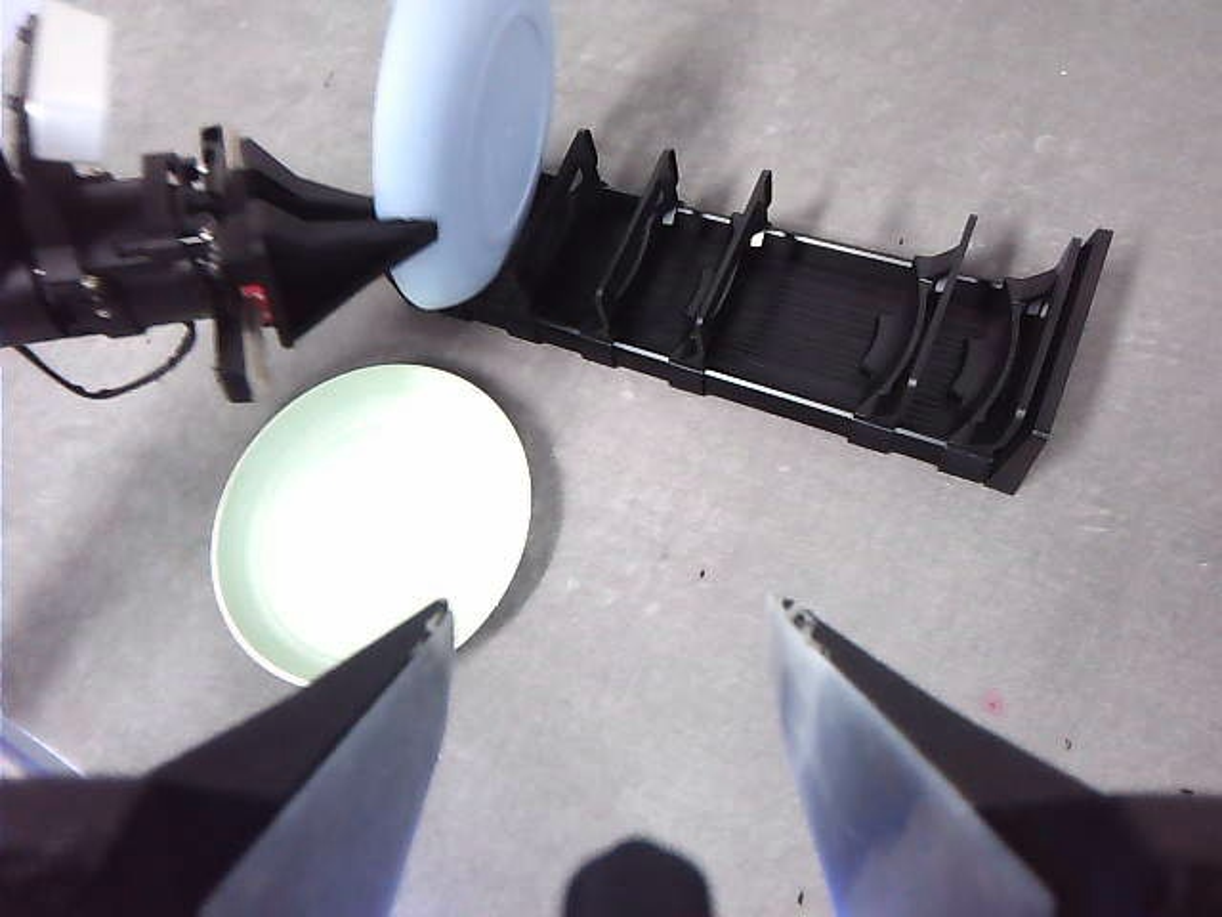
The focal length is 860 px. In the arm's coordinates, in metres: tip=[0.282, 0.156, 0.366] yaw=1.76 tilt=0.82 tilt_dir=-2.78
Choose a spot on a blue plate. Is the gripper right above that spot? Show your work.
Blue plate: pixel (463, 142)
Going straight down, the gripper lands at: (746, 803)
Gap right in the picture ≈ -0.109 m
Gap up in the picture ≈ 0.276 m
Picture right, in the arm's axes = (cos(yaw), sin(yaw)) = (cos(1.76), sin(1.76)) = (-0.188, 0.982)
Picture up, in the arm's axes = (-sin(yaw), cos(yaw)) = (-0.982, -0.188)
Move = gap right · picture right + gap up · picture up = -0.109 · (-0.188, 0.982) + 0.276 · (-0.982, -0.188) = (-0.251, -0.159) m
New position = tip + move = (0.282, 0.156) + (-0.251, -0.159) = (0.031, -0.003) m
Length of the move = √((-0.251)² + (-0.159)²) = 0.297 m
Lined up (within 0.02 m)? 0.297 ≥ 0.02, so no
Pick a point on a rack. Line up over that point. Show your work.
Rack: pixel (800, 325)
Going straight down, the gripper lands at: (746, 803)
Gap right in the picture ≈ 0.047 m
Gap up in the picture ≈ 0.266 m
Picture right, in the arm's axes = (cos(yaw), sin(yaw)) = (cos(1.76), sin(1.76)) = (-0.188, 0.982)
Picture up, in the arm's axes = (-sin(yaw), cos(yaw)) = (-0.982, -0.188)
Move = gap right · picture right + gap up · picture up = 0.047 · (-0.188, 0.982) + 0.266 · (-0.982, -0.188) = (-0.270, -0.004) m
New position = tip + move = (0.282, 0.156) + (-0.270, -0.004) = (0.012, 0.152) m
Length of the move = √((-0.270)² + (-0.004)²) = 0.270 m
Lined up before moving (within 0.02 m)? 0.270 ≥ 0.02, so no
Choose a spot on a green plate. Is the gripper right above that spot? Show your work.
Green plate: pixel (375, 507)
Going straight down, the gripper lands at: (746, 803)
Gap right in the picture ≈ -0.221 m
Gap up in the picture ≈ 0.171 m
Picture right, in the arm's axes = (cos(yaw), sin(yaw)) = (cos(1.76), sin(1.76)) = (-0.188, 0.982)
Picture up, in the arm's axes = (-sin(yaw), cos(yaw)) = (-0.982, -0.188)
Move = gap right · picture right + gap up · picture up = -0.221 · (-0.188, 0.982) + 0.171 · (-0.982, -0.188) = (-0.126, -0.249) m
New position = tip + move = (0.282, 0.156) + (-0.126, -0.249) = (0.156, -0.093) m
Length of the move = √((-0.126)² + (-0.249)²) = 0.279 m
Lined up (within 0.02 m)? 0.279 ≥ 0.02, so no
